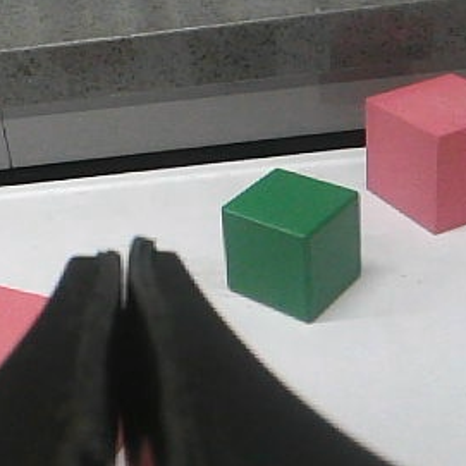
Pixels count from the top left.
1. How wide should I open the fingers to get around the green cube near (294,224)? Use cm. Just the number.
7.1
